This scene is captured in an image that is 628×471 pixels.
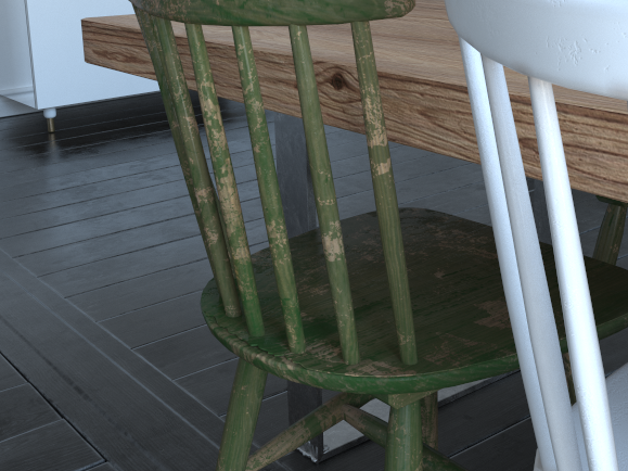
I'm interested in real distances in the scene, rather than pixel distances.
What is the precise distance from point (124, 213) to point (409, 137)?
2.13 m

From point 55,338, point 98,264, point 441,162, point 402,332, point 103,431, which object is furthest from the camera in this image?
point 441,162

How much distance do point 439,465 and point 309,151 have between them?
487mm

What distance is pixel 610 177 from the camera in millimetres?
650

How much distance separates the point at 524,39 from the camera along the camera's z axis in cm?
50

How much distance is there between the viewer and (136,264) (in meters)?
2.44

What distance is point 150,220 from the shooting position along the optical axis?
2765 mm

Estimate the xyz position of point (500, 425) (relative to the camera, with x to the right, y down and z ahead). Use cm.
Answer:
(31, 32, 165)

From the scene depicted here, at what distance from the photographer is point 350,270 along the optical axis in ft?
3.71

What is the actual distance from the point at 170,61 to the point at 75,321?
1314mm

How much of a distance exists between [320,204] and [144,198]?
7.28 ft

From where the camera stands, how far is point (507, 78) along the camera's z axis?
76 centimetres

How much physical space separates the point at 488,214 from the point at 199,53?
1942 mm

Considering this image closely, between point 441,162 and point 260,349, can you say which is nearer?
point 260,349

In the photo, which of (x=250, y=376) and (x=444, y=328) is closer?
(x=444, y=328)

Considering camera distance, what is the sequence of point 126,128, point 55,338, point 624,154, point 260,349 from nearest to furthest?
point 624,154 → point 260,349 → point 55,338 → point 126,128

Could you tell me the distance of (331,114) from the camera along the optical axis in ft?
2.93

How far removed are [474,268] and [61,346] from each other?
1135mm

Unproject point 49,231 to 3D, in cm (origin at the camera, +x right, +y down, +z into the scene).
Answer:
(-74, -1, 271)

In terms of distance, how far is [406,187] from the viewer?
9.76ft

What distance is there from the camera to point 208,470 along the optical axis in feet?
5.10

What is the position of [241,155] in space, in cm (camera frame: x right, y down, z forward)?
(-26, -29, 343)
